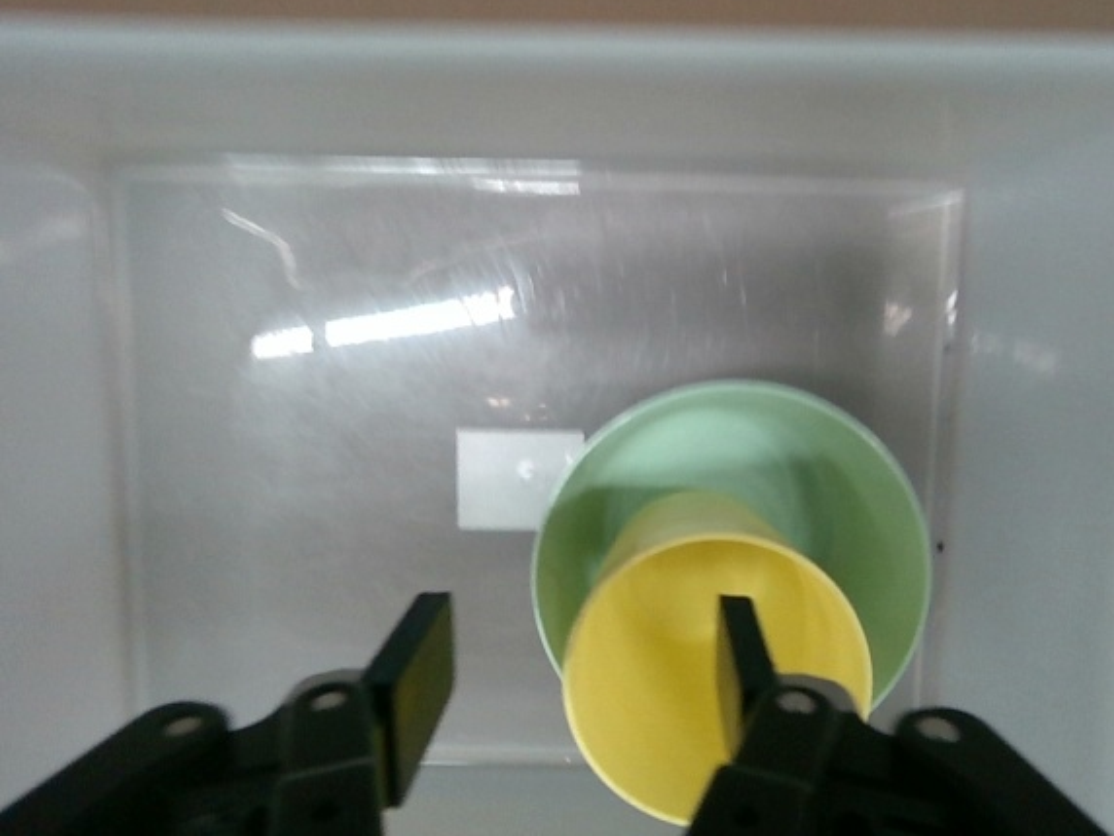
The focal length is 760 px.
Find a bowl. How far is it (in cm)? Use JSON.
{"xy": [779, 464], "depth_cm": 26.5}
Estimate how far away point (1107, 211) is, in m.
0.196
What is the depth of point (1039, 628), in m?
0.232
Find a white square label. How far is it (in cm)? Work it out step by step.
Location: (511, 482)
Opposite edges: (518, 530), (520, 429)
Apparent size = √((520 - 518)² + (530 - 429)²) = 101 px
Physical size ≈ 3.7 cm
Depth = focal length · physical size / apparent size = 760 · 3.7 / 101 = 27.8 cm
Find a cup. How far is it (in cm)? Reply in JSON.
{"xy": [672, 675], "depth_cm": 24.1}
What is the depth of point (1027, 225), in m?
0.235
